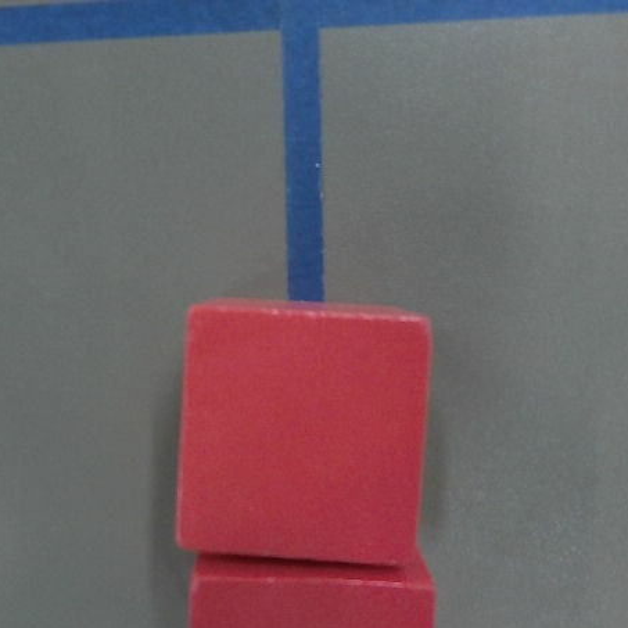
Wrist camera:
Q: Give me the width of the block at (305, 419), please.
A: about 48 mm
